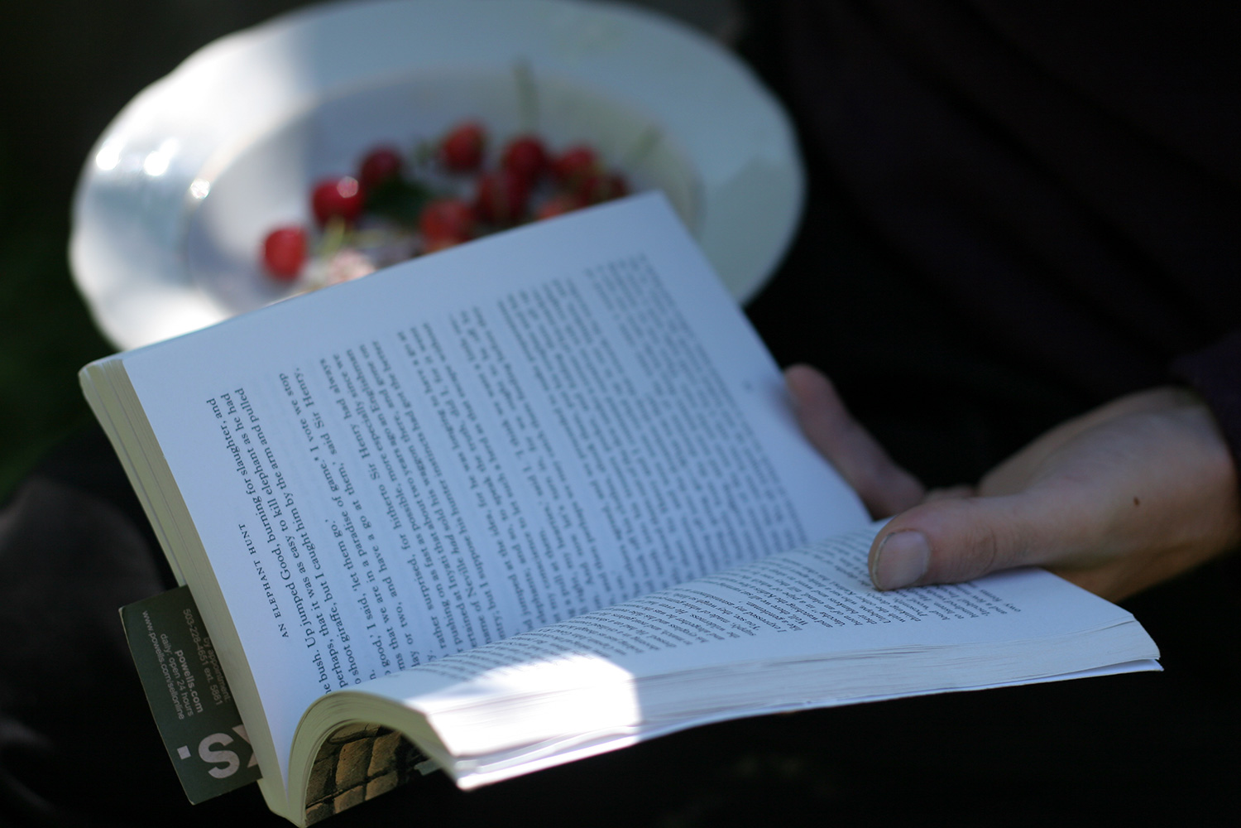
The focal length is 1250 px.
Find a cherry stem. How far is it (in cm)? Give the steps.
Position in the image: (526, 96)
Edges: (521, 57), (530, 132)
Size in pixels = sqrt((530 - 521)^2 + (132 - 57)^2) = 76 px
Actual size: about 3.4 cm
Depth = focal length * actual size / size in pixels = 1250 * 3.4 / 76 = 55.9 cm
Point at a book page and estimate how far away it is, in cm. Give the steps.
Position in the image: (761, 654)
Edges: (370, 691), (1121, 611)
Size in pixels = sqrt((1121 - 370)^2 + (691 - 611)^2) = 755 px
Actual size: about 16.9 cm
Depth = focal length * actual size / size in pixels = 1250 * 16.9 / 755 = 28.0 cm
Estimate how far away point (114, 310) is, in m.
0.43
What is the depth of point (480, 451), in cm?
32.9
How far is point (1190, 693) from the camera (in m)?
0.43
